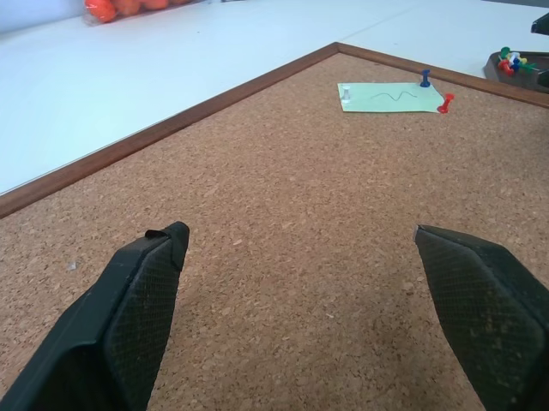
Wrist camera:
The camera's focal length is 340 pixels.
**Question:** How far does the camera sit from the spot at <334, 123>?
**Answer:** Along the camera's viewing axis, the spot at <334, 123> is 0.237 m out.

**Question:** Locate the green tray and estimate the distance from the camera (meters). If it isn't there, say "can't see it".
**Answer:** can't see it

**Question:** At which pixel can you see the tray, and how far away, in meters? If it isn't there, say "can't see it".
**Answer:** <517, 67>, 0.287 m

